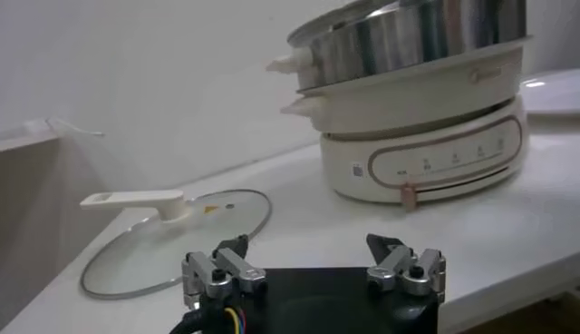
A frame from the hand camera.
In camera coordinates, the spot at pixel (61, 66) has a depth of 67.4 centimeters.
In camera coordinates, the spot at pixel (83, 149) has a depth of 72.9 centimeters.
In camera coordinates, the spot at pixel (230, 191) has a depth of 59.4 centimeters.
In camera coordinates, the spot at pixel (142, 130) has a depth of 73.3 centimeters.
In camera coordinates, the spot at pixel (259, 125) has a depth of 76.3 centimeters.
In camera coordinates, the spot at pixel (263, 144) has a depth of 77.8 centimeters.
